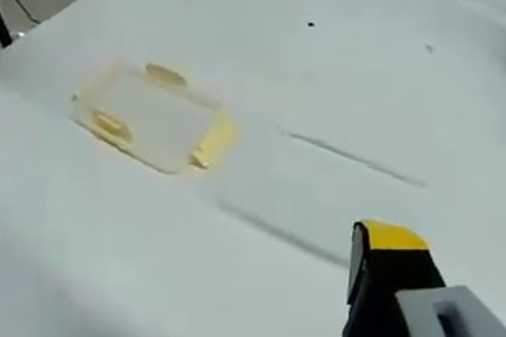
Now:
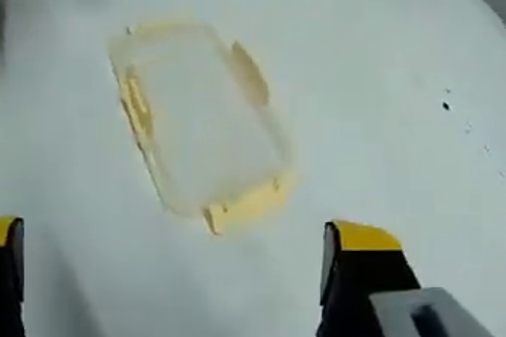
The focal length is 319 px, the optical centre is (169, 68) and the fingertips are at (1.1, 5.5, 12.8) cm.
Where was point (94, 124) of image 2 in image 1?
[89, 157]
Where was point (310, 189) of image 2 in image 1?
[248, 117]
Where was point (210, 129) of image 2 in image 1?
[163, 118]
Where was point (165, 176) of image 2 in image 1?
[153, 157]
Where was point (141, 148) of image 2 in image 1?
[126, 152]
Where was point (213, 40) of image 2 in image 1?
[132, 73]
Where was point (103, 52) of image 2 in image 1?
[65, 118]
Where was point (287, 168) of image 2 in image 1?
[224, 113]
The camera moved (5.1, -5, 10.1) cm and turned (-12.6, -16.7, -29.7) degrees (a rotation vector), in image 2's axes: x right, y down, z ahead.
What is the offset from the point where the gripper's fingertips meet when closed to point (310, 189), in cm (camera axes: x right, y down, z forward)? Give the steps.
Same point in image 1: (248, 117)
Lens distortion: too large to triangulate
Depth by eye ≈ 21.3 cm
Right of the camera ≈ 10.7 cm
Down from the camera ≈ 9.2 cm
Offset = (right, down, depth) - fingertips = (10.7, 9.2, 21.3) - (1.1, 5.5, 12.8) = (9.6, 3.7, 8.5) cm
Would closing now pinch that exact spot? no
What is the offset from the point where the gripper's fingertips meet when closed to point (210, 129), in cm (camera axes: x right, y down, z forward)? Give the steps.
Same point in image 1: (163, 118)
Lens distortion: small
With the camera's turn undone = (163, 118) rotated by (12.6, 16.7, 29.7) degrees = (247, 65)
Shift in y = 65 - 129 = -64 px
Pixels from centre = 65 - 68 = -3 px
Depth = (focal length · move down - pixels from centre · move ahead) / shift = (319 · (-5) - (-3) · 10.1) / (-64) = (-1595 - (-30.3)) / (-64) = -1564.7 / (-64) = 24.4 cm
Right of the camera = (x - centre x) · depth / focal length = (210 - 169) · 24.4 / 319 = 3.1 cm
Down from the camera = (y - centre y) · depth / focal length = (129 - 68) · 24.4 / 319 = 4.7 cm
Offset = (right, down, depth) - fingertips = (3.1, 4.7, 24.4) - (1.1, 5.5, 12.8) = (2.0, -0.8, 11.6) cm
Would closing now pinch that exact spot? no
